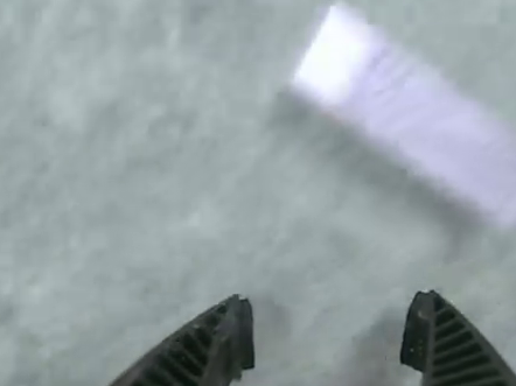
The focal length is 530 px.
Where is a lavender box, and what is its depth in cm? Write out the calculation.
Location: (422, 113)
Edges: (394, 160), (448, 81)
Span in the image = √((448 − 394)² + (160 − 81)²) = 96 px
True span ≈ 2.1 cm
Distance = focal length × true span ÷ span in the image = 530 × 2.1 ÷ 96 = 11.6 cm
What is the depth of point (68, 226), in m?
0.116
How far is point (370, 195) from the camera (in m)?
0.125
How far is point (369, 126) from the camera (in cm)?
12.1
